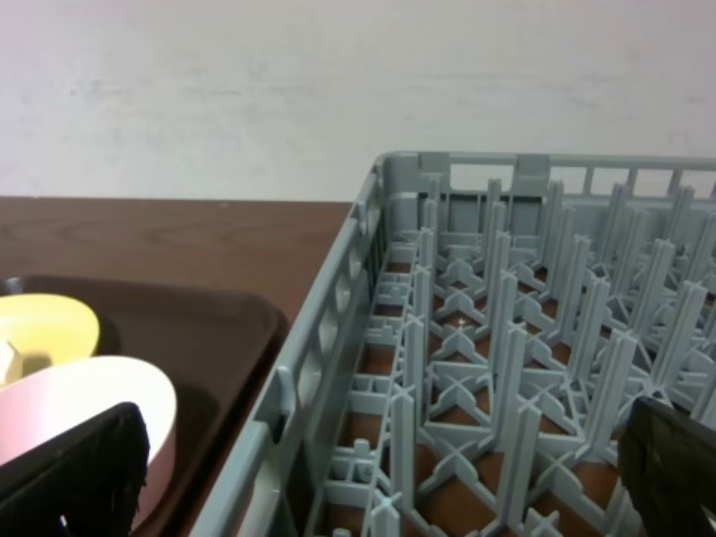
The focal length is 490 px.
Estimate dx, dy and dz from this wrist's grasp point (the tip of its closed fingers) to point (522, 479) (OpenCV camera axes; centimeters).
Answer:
(7.2, 6.2, 12.3)

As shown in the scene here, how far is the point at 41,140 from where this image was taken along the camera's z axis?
0.642m

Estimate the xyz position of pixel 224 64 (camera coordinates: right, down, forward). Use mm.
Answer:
(-152, -233, 557)

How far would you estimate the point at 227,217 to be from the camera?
60.6 cm

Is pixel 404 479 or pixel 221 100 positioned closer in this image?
pixel 404 479

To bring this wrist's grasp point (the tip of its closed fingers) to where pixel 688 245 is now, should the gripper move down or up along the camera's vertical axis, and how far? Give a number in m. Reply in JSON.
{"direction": "up", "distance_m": 0.055}

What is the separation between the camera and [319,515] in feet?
0.817

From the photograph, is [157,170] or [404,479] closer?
[404,479]

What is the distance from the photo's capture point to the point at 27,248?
1.822 feet

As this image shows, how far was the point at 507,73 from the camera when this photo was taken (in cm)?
52.2

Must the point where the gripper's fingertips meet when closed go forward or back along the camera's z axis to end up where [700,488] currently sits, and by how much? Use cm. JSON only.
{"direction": "back", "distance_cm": 2.2}

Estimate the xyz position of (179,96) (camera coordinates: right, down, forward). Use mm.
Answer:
(-212, -206, 583)

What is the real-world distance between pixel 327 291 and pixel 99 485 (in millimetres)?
201

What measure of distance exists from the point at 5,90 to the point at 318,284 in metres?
0.580

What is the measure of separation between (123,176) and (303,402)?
1.731 feet

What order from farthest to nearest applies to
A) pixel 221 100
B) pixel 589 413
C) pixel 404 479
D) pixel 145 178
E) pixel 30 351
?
1. pixel 145 178
2. pixel 221 100
3. pixel 30 351
4. pixel 589 413
5. pixel 404 479

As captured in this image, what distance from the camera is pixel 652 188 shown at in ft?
1.496

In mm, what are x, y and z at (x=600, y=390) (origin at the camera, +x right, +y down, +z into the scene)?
(131, 66, 257)

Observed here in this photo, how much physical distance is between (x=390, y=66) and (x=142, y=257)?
1.118 feet

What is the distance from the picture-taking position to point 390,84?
1.781ft

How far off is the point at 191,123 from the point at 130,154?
10.1 centimetres

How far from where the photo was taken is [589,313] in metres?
0.288

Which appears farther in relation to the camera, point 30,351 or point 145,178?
point 145,178

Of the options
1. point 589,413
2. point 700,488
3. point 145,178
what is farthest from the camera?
point 145,178

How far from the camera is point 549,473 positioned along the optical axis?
25.0 cm

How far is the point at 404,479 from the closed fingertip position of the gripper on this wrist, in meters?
0.156

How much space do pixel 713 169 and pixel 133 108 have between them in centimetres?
63.3
